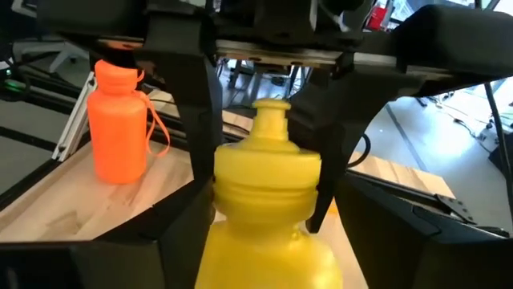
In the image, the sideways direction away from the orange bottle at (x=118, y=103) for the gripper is right.
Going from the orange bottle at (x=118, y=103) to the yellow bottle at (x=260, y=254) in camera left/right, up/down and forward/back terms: 17.5cm to the right, 9.0cm down and 23.0cm back.
